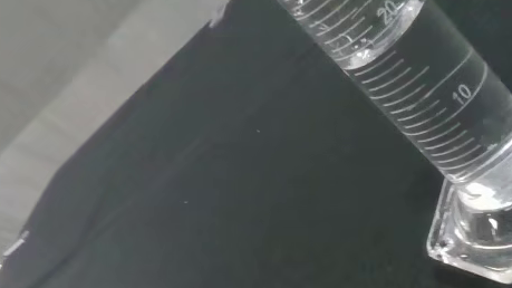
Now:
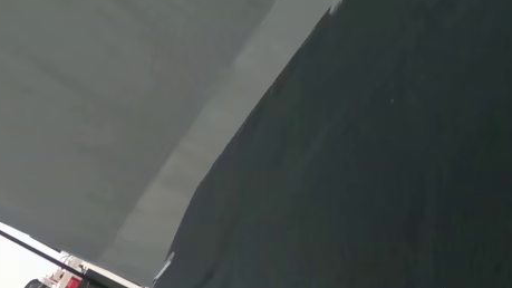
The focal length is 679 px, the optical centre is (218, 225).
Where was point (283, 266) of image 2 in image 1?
[144, 264]
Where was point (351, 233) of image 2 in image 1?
[210, 245]
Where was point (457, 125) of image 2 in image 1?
[309, 168]
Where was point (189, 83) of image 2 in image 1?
[58, 56]
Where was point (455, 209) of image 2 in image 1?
[299, 241]
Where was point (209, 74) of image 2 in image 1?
[80, 51]
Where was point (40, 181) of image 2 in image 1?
out of view
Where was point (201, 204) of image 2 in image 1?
[62, 187]
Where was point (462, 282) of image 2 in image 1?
out of view
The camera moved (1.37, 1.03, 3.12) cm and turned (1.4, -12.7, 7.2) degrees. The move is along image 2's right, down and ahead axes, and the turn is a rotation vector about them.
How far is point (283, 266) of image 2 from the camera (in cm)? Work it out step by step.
Same point in image 1: (144, 264)
Lens distortion: small
With the camera's turn undone = (144, 264) rotated by (-1.4, 12.7, -7.2) degrees = (301, 280)
Disparity in x = 301 - 283 = 18 px
Pixels from centre = 301 - 218 = 83 px
Depth = (focal length * move right - pixels from centre * move ahead) / disparity = (679 * 1.37 - 83 * 3.12) / 18 = (930.23 - 258.96) / 18 = 671.27 / 18 = 37.3 cm
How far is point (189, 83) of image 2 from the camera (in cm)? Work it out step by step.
Same point in image 1: (58, 56)
Lens distortion: small
With the camera's turn undone = (58, 56) rotated by (-1.4, 12.7, -7.2) degrees = (193, 90)
Disparity in y = 90 - 83 = 7 px, too small to triangulate
Estimated depth ~ 168.2 cm
